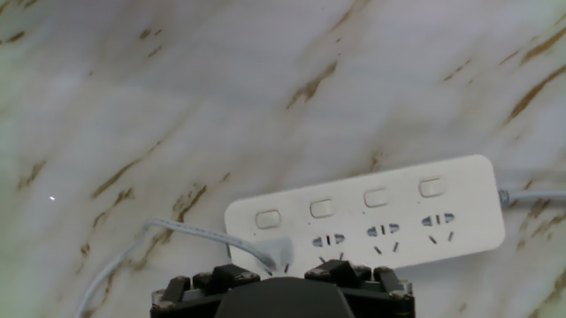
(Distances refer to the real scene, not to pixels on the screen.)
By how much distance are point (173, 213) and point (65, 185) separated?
0.300 ft

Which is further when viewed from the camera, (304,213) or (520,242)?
(520,242)

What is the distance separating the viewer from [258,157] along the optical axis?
334mm

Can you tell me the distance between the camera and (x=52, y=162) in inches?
13.05

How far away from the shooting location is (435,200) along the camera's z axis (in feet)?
1.002

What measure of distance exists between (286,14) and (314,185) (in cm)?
14.7

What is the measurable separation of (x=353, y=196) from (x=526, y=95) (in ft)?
0.571

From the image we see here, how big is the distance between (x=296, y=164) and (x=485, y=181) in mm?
147

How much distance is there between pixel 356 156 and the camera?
1.097ft

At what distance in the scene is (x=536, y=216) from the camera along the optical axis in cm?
33.5

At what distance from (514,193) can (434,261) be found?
0.096m

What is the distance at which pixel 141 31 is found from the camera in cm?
33.4

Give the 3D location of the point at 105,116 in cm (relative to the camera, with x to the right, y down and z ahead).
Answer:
(-15.0, -4.0, 33.3)

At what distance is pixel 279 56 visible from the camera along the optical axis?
1.098 feet

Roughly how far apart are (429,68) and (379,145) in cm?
7.7

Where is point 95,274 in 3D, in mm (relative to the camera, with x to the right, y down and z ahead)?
(-158, 90, 331)

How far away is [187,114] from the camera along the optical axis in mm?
334

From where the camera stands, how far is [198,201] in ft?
1.092

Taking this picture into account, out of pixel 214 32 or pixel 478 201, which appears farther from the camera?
pixel 214 32

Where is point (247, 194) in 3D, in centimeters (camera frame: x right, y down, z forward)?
(-3.3, 2.5, 33.3)

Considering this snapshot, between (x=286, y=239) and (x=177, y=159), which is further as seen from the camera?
(x=177, y=159)
